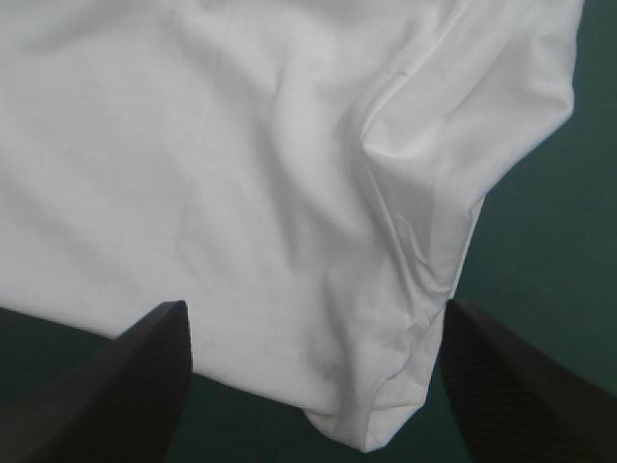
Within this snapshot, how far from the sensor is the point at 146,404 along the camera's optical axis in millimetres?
94

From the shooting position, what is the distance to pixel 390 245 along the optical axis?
0.220m

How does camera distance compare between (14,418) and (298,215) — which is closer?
(14,418)

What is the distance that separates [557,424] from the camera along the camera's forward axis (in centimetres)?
6.9

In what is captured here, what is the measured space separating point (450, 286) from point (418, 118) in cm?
8.3

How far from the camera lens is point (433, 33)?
0.230 m

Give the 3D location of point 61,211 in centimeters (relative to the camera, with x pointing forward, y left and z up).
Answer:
(27.3, 14.0, -0.2)

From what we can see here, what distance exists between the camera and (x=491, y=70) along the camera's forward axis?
0.779 ft

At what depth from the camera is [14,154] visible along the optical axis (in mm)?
278

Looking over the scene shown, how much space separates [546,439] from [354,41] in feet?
0.682

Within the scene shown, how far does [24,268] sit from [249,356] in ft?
0.458

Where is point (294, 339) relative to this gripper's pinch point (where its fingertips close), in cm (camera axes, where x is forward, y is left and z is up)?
(12.9, 0.8, -3.6)

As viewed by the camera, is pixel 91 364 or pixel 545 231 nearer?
pixel 91 364

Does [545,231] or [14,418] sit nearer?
[14,418]

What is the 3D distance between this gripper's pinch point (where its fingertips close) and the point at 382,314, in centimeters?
10.2

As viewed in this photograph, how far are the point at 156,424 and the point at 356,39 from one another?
201 millimetres

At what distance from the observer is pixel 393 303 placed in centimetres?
21.7

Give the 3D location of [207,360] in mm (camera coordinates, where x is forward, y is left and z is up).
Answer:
(253, 53, -80)

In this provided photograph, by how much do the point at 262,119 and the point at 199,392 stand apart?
155mm

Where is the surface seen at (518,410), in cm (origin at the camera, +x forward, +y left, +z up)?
(8.2, -3.6, -3.5)

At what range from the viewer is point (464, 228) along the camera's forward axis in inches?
7.72

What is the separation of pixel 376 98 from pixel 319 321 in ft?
0.383

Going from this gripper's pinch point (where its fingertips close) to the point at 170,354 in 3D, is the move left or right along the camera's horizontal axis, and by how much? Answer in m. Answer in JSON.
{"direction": "left", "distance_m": 0.032}

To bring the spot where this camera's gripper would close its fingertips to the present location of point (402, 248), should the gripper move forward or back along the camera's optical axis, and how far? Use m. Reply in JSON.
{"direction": "forward", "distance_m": 0.091}

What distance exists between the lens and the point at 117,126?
10.62 inches
